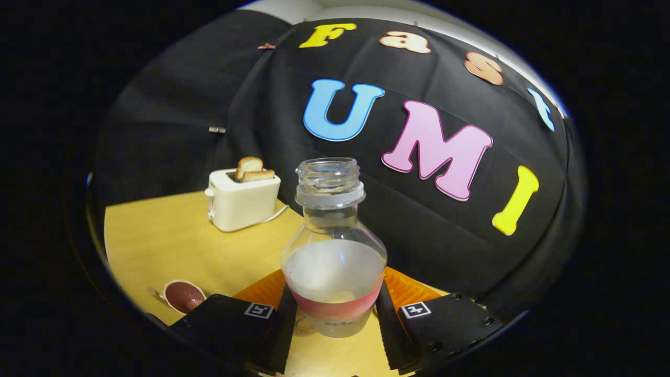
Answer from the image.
I'm wondering how far pixel (273, 241) is from the orange coaster at (405, 287).
Answer: 43.7 cm.
From the camera's point of view, is pixel (255, 225) or the orange coaster at (405, 287) farther away?
Answer: Pixel (255, 225).
From where this photo was taken, how far away is the uncapped bottle at (334, 251)?
Answer: 8.2 cm.
Which one is more distant from the lens: pixel (389, 138) or pixel (243, 151)?
Answer: Pixel (243, 151).
Which has more distance from the camera: pixel (457, 275) or pixel (371, 254)?
Answer: Pixel (457, 275).
